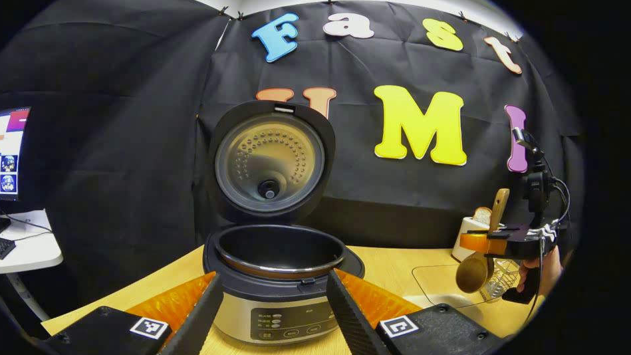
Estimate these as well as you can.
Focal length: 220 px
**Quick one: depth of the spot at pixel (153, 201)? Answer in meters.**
0.635 m

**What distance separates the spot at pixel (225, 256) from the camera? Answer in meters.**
0.204 m

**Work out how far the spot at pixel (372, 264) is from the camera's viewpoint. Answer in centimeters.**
55.0 cm

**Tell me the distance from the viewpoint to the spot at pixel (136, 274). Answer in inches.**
21.2 in

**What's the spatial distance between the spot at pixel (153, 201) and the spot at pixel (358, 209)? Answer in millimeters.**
760 mm

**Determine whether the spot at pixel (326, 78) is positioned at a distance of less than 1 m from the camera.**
yep

